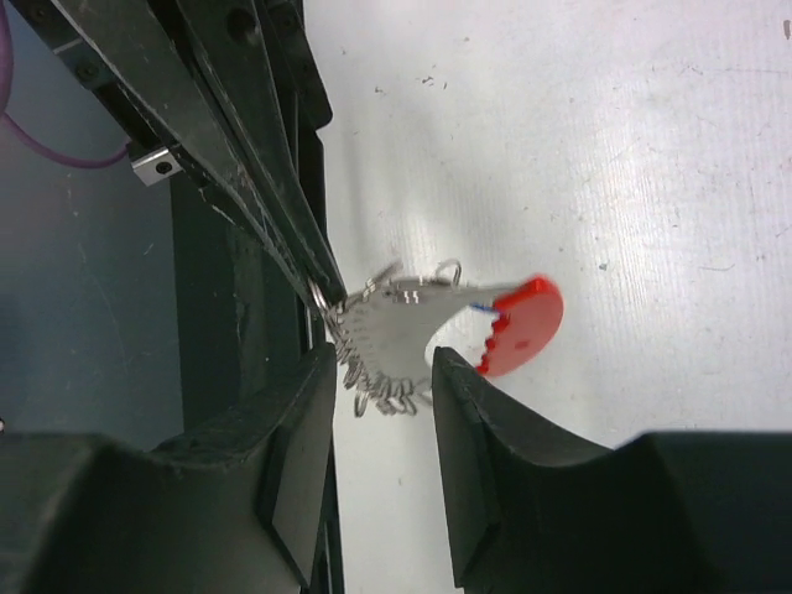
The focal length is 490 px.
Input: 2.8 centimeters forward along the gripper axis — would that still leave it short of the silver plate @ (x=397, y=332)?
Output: no
